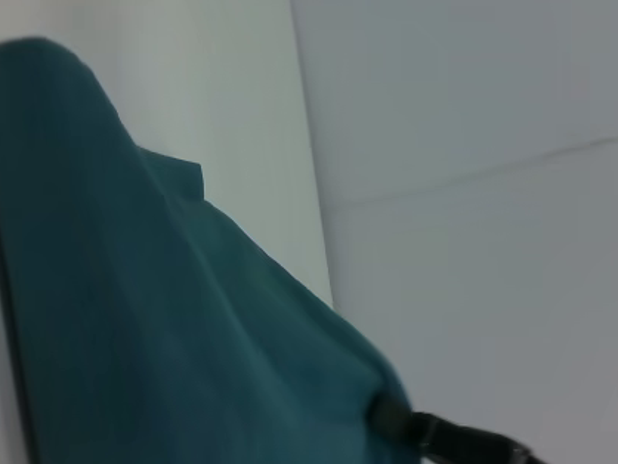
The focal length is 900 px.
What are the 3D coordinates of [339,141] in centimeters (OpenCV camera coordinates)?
(3.5, -10.4, 103.5)

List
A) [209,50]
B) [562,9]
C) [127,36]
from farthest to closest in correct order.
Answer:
[562,9] → [209,50] → [127,36]

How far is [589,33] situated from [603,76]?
0.184ft

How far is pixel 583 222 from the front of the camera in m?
0.904

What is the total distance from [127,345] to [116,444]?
0.096ft

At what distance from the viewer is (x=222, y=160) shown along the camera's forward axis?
621 mm

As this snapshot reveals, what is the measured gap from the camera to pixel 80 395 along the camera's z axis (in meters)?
0.268

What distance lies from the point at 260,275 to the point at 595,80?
0.619 meters

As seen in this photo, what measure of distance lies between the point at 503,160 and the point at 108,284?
739 millimetres

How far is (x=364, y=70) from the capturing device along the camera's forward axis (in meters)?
1.061

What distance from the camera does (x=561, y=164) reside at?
3.069 ft

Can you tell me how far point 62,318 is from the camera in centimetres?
27.3

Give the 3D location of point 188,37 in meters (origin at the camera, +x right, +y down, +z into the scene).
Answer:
(-0.081, -0.132, 0.604)

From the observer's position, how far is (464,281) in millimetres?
918

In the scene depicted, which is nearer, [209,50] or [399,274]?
[209,50]

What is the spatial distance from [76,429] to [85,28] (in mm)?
219

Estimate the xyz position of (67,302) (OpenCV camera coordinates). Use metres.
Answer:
(-0.074, 0.022, 0.274)

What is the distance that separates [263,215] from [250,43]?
7.63 inches

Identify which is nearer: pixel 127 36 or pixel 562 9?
pixel 127 36

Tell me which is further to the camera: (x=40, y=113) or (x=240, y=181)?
(x=240, y=181)

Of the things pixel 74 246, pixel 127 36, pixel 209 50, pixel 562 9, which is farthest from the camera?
pixel 562 9

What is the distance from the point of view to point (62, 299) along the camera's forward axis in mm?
274

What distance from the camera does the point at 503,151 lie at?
962 millimetres
